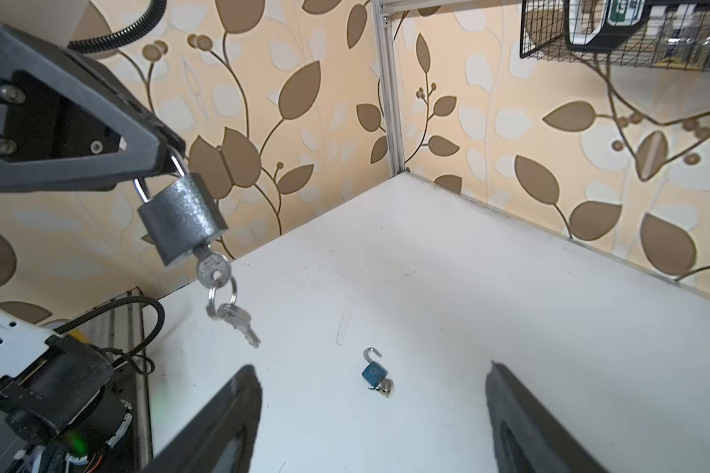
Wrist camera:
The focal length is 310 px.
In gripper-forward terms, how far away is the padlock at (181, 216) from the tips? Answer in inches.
2.3 inches
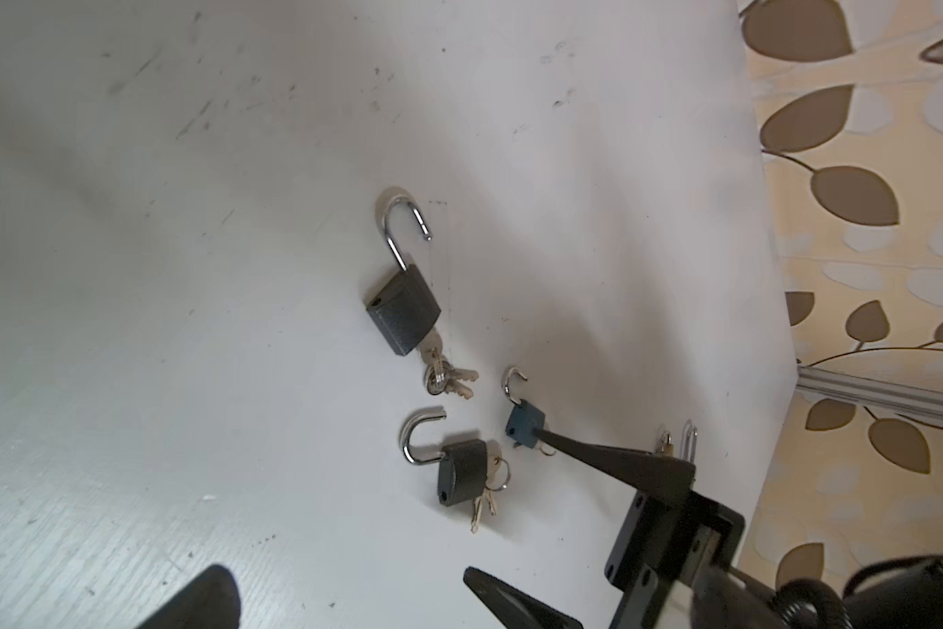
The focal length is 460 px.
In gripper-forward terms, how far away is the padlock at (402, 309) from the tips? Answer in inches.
5.3 inches
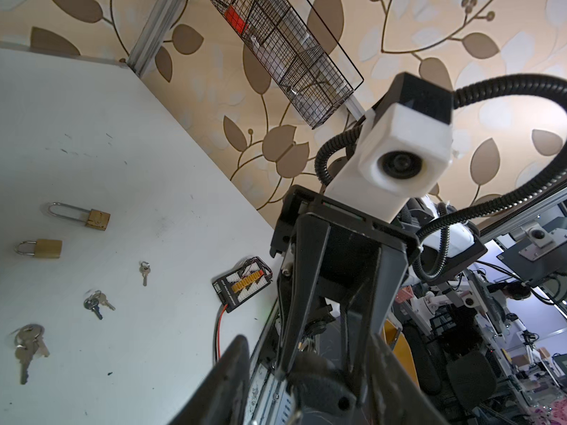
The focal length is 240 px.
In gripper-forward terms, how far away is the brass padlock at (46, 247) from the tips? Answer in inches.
8.3 inches
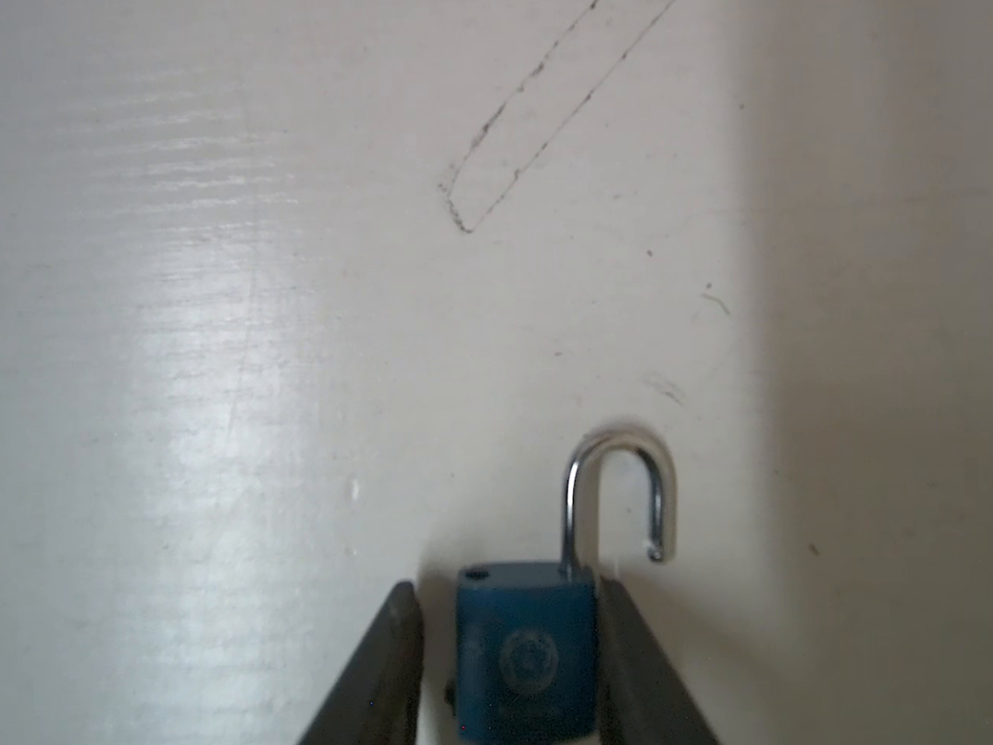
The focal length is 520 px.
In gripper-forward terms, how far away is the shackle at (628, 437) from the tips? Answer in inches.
0.7 inches
